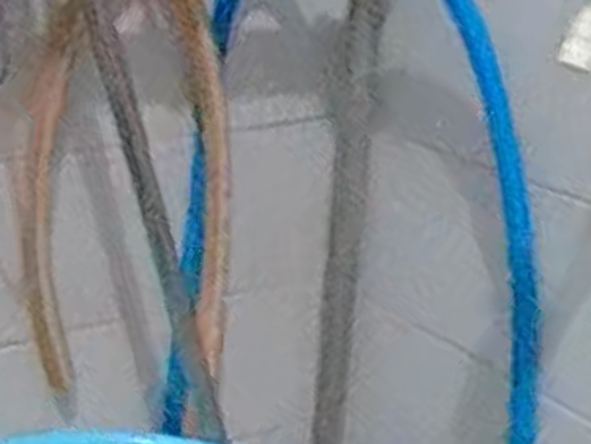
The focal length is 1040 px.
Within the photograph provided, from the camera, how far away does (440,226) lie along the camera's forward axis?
2.952 ft

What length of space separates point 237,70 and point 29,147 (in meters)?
0.179

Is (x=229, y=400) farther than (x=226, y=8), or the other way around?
(x=229, y=400)

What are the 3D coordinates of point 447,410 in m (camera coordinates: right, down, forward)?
(0.133, 0.166, 0.933)

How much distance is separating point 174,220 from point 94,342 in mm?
124

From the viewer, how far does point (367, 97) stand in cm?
86.7

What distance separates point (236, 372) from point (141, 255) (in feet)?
0.508

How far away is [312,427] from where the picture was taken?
0.964 meters

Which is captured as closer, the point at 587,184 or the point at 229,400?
the point at 587,184

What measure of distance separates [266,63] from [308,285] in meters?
0.203

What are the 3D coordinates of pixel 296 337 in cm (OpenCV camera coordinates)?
(0.0, 10.4, 93.8)

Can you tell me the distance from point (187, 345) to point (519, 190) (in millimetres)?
314

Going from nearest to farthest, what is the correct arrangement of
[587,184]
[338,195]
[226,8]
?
1. [587,184]
2. [226,8]
3. [338,195]

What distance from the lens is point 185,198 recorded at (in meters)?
0.842

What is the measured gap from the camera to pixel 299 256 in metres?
0.911

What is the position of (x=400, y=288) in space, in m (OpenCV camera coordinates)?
(0.089, 0.058, 0.913)

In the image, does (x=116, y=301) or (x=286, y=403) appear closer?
(x=116, y=301)

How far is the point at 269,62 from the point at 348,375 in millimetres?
293

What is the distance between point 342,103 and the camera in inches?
34.12

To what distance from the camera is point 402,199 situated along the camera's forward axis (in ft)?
2.939

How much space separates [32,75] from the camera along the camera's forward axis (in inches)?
28.74

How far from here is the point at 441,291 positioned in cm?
91.1

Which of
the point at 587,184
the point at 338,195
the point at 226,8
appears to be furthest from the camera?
the point at 338,195
